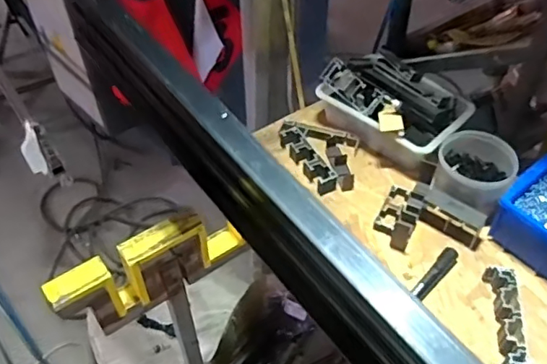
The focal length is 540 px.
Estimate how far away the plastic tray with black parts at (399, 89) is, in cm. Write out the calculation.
Opposite edges: (331, 59), (451, 133)
Real size: about 24.7 cm
Size in the image = sqrt((451 - 331)^2 + (133 - 59)^2) = 141 px
Distance = focal length * real size / size in the image = 540 * 24.7 / 141 = 94.6 cm
